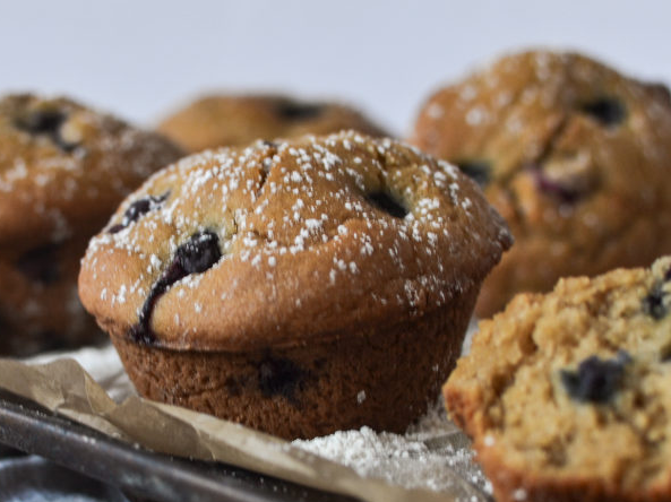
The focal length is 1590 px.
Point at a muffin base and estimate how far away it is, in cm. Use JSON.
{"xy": [312, 378], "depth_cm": 28.1}
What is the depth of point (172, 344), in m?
0.278
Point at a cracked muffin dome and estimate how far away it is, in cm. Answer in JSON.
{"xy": [297, 282], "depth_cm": 27.0}
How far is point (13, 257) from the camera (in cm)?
36.1
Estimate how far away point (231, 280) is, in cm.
27.2
